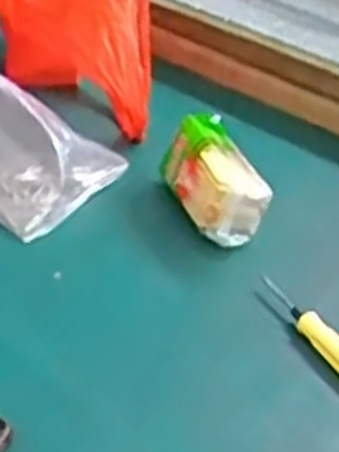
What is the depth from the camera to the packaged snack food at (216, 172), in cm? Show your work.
Edge pixels: (177, 130), (253, 236)
Physical span parallel to the image plane ~ 10.2 cm
Span in pixels = sqrt((253 - 177)**2 + (236 - 130)**2) = 130 px
Focal length ~ 1000 px
Distance = focal length * physical span / span in pixels = 1000 * 10.2 / 130 = 78.5 cm
